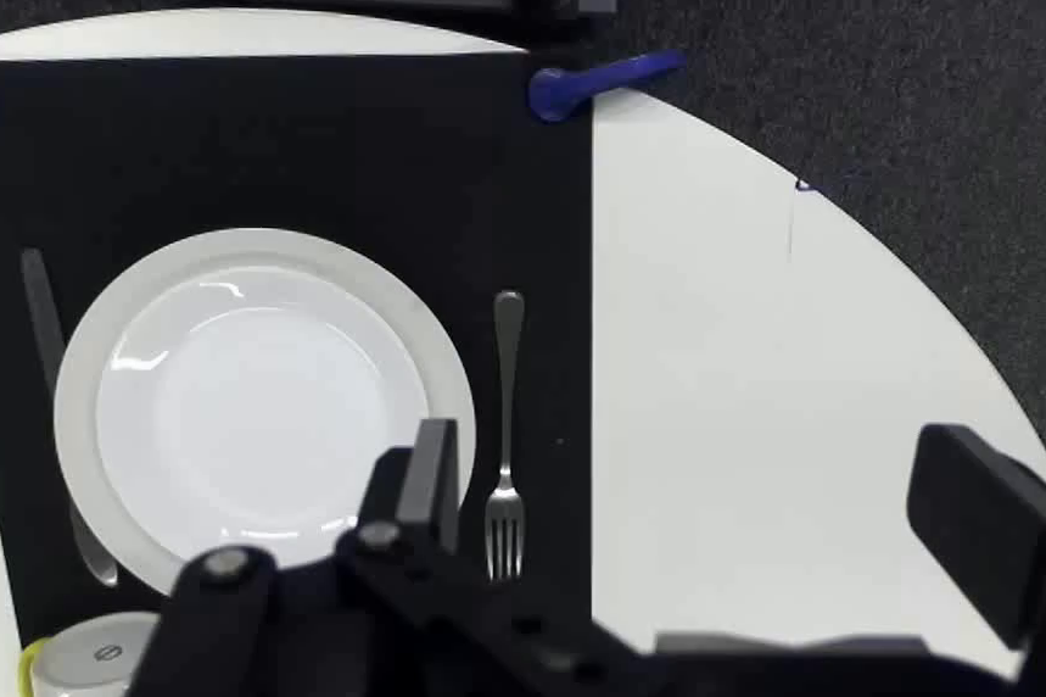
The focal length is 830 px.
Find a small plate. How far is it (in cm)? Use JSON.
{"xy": [263, 400], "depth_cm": 50.1}
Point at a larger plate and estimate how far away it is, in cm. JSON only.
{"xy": [78, 425], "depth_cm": 48.5}
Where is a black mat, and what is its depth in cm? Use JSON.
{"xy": [263, 145], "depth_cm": 47.8}
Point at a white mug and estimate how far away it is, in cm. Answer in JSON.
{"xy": [82, 673], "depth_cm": 47.5}
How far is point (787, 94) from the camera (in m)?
1.263
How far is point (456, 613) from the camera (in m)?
0.093
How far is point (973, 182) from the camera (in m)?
1.314
